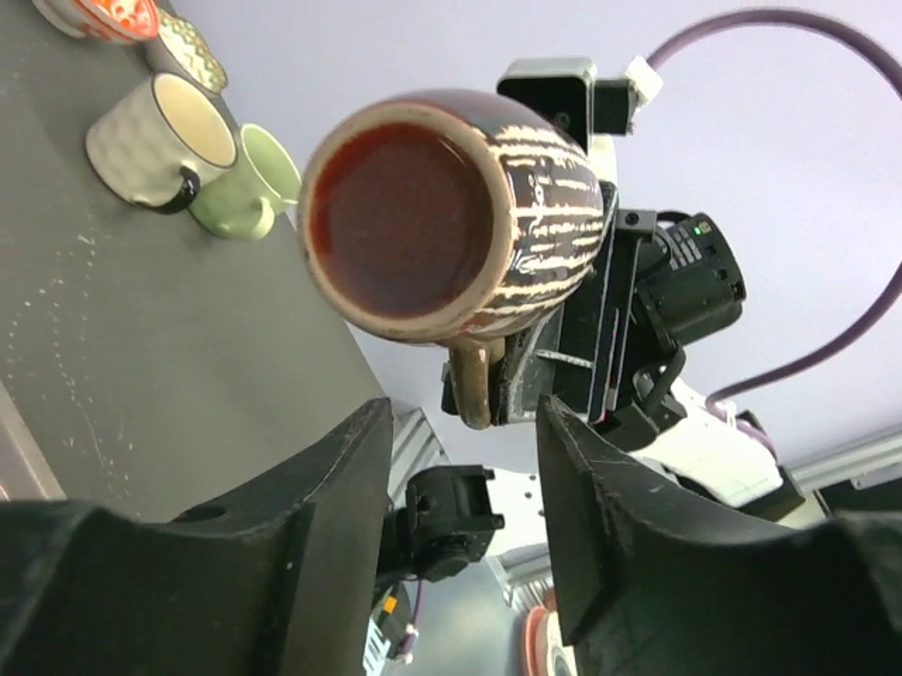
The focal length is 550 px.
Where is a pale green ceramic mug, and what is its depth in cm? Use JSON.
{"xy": [240, 204], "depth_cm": 53.1}
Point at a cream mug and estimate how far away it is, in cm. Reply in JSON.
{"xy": [164, 141], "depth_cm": 42.9}
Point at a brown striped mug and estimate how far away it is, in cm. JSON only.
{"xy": [453, 214], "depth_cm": 10.2}
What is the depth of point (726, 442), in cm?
43.0
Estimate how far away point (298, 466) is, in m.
0.10
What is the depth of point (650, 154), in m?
0.68
